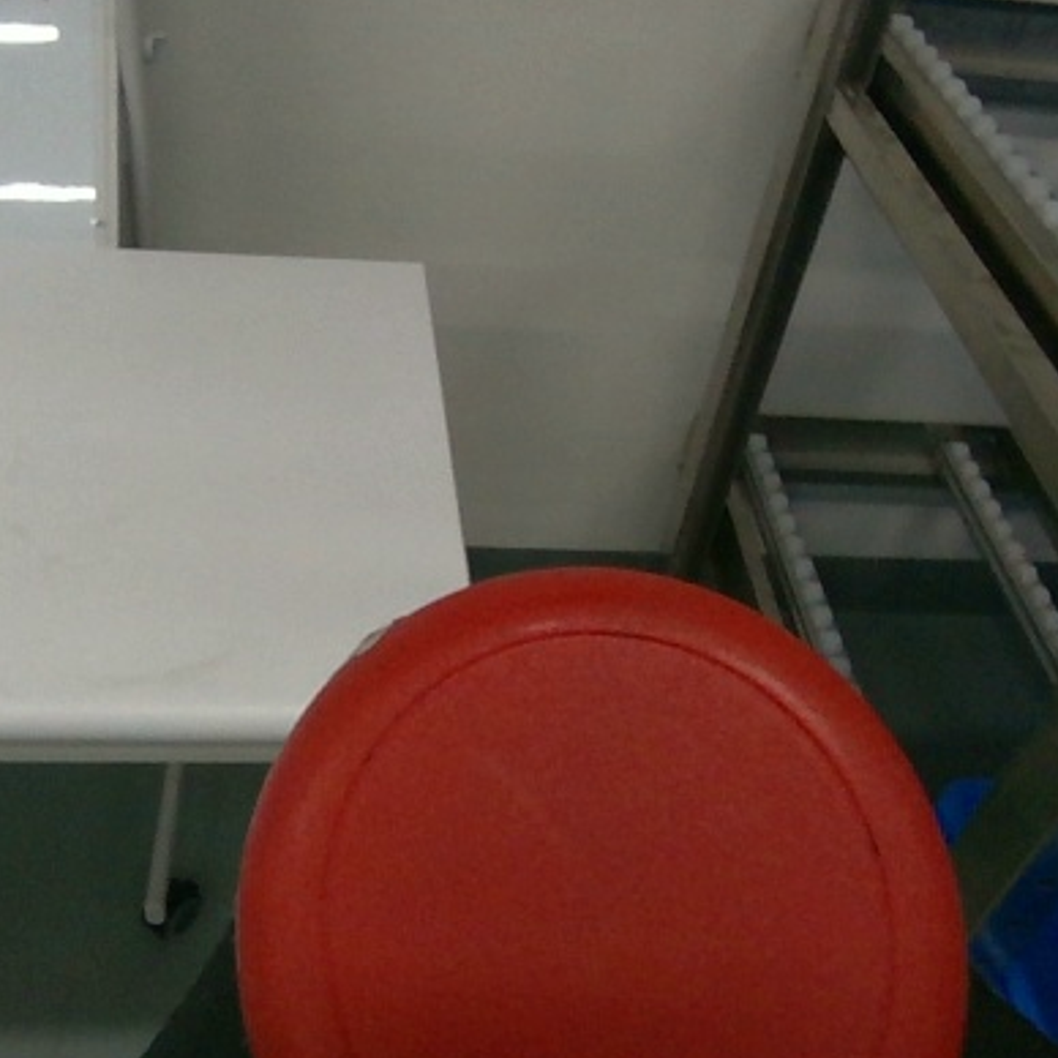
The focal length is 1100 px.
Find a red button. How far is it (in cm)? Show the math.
Pixel: (601, 863)
Endpoints: (244, 853), (947, 853)
Size in pixels = 947 - 244 = 703 px
Physical size ≈ 4.2 cm
Depth = focal length × physical size / size in pixels = 1100 × 4.2 / 703 = 6.6 cm
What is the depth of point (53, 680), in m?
0.527
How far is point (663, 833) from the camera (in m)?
0.065
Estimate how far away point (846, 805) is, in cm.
6.5
